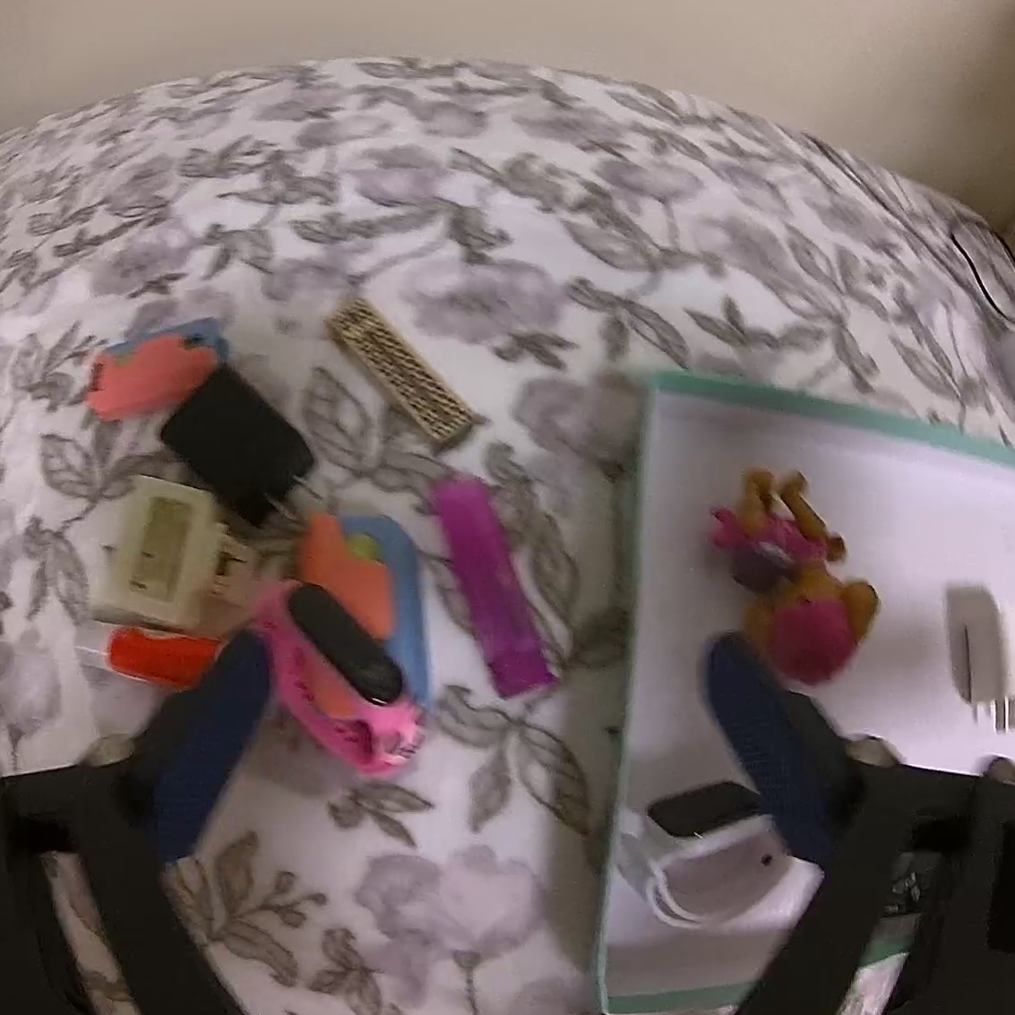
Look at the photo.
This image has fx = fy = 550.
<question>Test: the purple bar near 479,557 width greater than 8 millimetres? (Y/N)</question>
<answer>Y</answer>
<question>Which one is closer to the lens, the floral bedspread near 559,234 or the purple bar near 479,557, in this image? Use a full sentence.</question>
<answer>Between the floral bedspread near 559,234 and the purple bar near 479,557, the one closer to the camera is the purple bar.</answer>
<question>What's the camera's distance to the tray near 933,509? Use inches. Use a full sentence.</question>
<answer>Along the camera's viewing axis, the tray near 933,509 is 8.3 inches out.</answer>
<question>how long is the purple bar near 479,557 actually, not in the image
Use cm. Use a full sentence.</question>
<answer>In real life, the purple bar near 479,557 is about 8.1 centimetres long.</answer>
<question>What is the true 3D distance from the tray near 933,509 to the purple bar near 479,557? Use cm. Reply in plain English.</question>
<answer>Straight-line distance, the tray near 933,509 to the purple bar near 479,557: 22.9 centimetres.</answer>
